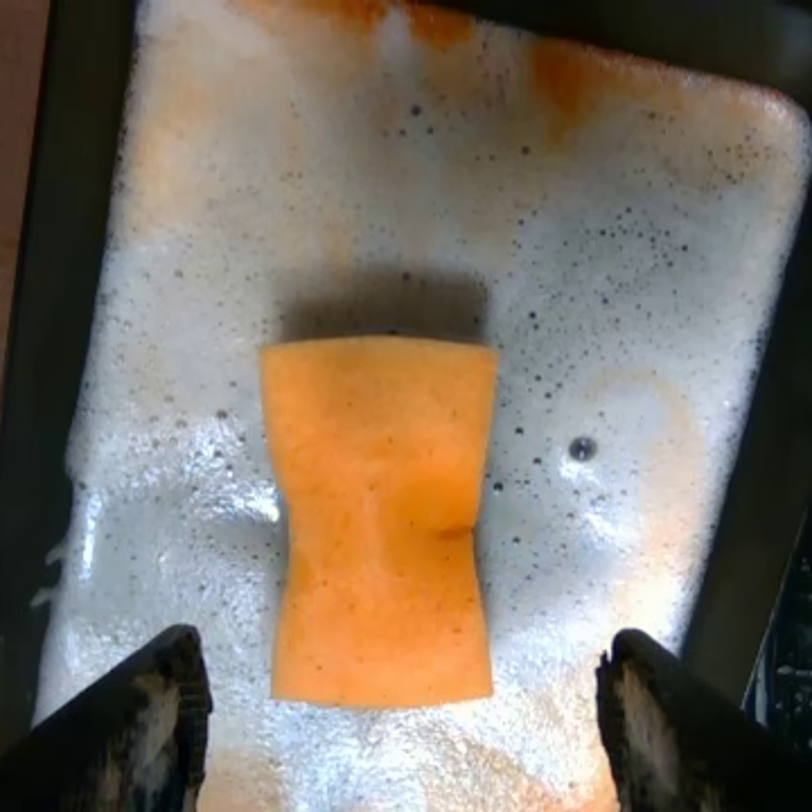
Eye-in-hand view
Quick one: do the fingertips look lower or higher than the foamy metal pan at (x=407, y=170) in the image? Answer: lower
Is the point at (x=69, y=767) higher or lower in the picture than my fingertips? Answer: lower
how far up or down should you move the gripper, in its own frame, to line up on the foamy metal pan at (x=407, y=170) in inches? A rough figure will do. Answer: 2 inches up
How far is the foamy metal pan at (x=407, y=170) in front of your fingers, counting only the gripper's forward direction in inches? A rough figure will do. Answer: approximately 5 inches
